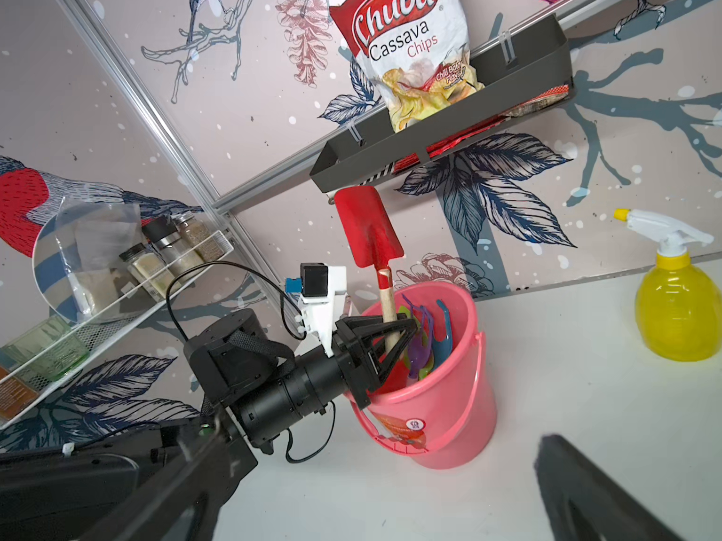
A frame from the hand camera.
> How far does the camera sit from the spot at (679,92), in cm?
44.5
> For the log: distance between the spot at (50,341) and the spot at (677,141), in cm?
103.3
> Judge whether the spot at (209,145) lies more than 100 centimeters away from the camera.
Nope
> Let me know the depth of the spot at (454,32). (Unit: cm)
41.5
